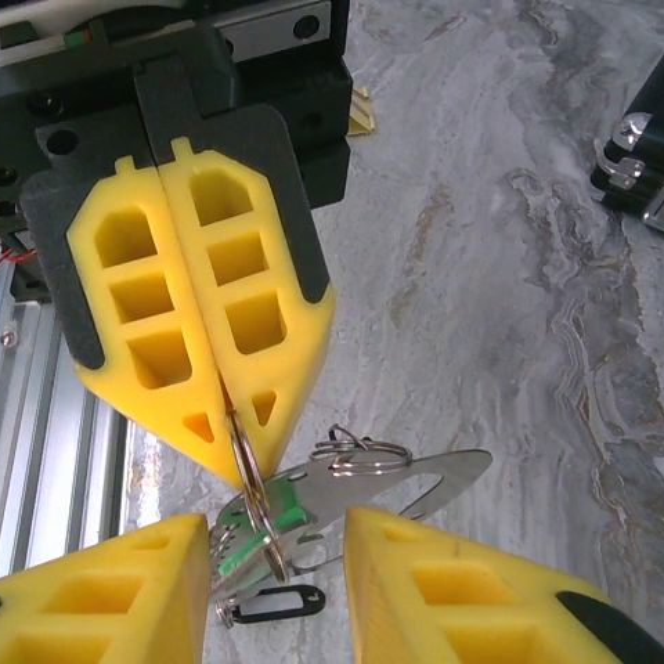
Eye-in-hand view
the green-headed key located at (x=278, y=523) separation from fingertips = 0.016 m
